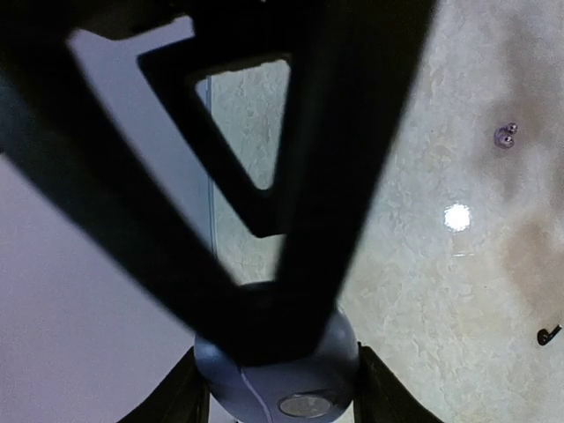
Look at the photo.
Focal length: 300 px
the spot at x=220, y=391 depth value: 74mm
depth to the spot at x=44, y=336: 400mm
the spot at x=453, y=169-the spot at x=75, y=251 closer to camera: The spot at x=453, y=169
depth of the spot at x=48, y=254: 433mm
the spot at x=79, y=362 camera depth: 437mm
